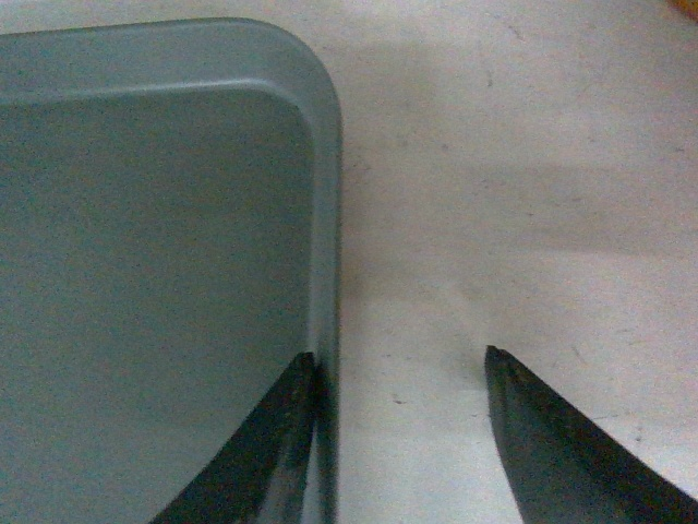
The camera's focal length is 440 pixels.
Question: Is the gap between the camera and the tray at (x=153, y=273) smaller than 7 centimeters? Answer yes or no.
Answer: no

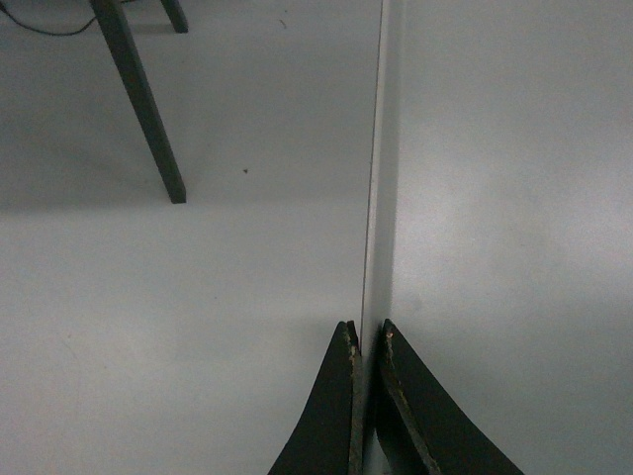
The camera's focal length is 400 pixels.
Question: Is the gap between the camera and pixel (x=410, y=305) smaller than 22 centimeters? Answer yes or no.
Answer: yes

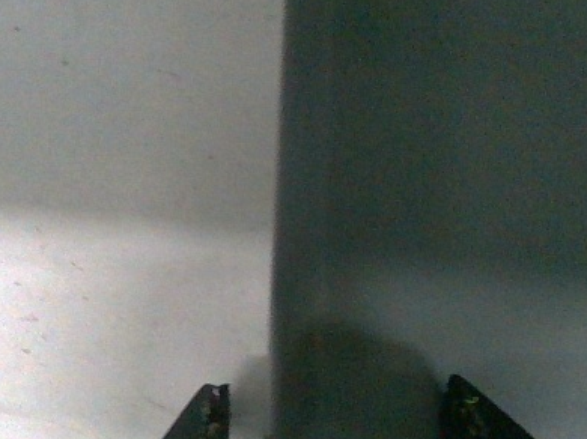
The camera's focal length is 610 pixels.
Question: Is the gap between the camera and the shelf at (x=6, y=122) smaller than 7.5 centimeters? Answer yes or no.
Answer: no

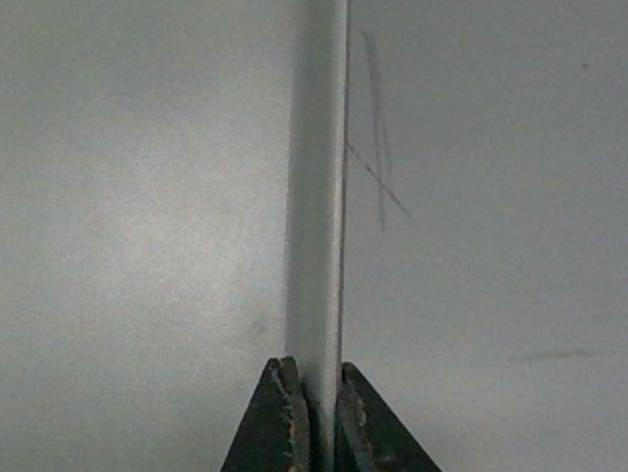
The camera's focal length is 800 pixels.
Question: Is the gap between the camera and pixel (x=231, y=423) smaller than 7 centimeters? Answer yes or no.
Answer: no

